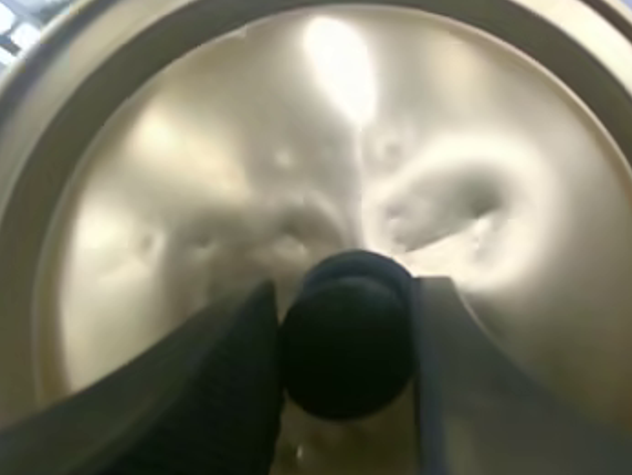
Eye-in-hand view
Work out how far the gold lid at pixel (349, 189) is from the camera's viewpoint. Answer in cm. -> 14.8 cm
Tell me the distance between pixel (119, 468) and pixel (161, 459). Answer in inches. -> 0.4 in
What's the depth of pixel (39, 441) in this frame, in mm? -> 78 mm
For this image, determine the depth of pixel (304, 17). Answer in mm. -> 147 mm
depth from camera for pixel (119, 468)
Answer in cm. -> 7.5 cm
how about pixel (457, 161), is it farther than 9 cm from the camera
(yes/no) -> yes
